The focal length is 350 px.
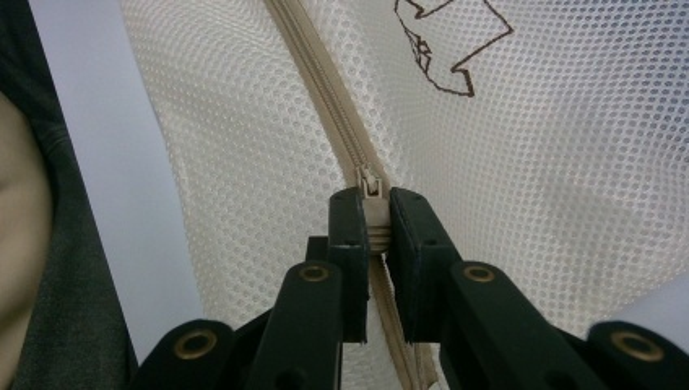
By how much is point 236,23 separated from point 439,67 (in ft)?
0.322

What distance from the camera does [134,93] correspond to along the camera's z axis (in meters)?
0.184

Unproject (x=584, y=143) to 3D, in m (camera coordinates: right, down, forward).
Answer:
(0.113, -0.024, 0.165)

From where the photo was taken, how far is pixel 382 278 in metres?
0.095

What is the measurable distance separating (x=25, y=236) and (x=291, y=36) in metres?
0.213

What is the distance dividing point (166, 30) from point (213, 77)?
30 mm

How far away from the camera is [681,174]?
0.154m

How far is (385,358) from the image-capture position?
0.325 feet

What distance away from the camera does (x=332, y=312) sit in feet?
0.197

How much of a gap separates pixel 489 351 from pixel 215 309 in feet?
0.303

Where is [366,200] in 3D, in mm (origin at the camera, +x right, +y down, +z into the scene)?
(6, 2, 98)

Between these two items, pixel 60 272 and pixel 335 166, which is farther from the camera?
pixel 60 272

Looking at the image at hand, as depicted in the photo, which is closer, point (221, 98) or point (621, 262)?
point (221, 98)

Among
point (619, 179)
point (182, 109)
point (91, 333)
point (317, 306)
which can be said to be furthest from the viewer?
point (91, 333)

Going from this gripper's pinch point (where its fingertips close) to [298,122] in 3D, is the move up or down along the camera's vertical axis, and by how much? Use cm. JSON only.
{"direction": "up", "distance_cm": 2.9}

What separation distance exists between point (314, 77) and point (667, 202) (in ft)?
0.525

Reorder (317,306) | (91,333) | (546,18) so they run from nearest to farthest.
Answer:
(317,306), (546,18), (91,333)

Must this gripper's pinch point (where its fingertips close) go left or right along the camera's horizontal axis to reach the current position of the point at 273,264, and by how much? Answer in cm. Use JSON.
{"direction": "left", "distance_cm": 3.0}

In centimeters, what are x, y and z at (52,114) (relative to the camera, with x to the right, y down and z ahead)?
(-21.4, -5.9, 25.8)

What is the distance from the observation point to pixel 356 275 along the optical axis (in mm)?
76

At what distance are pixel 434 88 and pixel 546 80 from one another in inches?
2.29

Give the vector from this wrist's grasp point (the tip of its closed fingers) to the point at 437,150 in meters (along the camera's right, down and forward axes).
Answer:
(0.035, -0.027, 0.054)

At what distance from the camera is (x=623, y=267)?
0.501ft

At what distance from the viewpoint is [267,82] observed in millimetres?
117

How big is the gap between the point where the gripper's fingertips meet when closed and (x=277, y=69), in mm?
59

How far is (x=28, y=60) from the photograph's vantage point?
25.9 cm

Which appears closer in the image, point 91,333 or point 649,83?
point 649,83
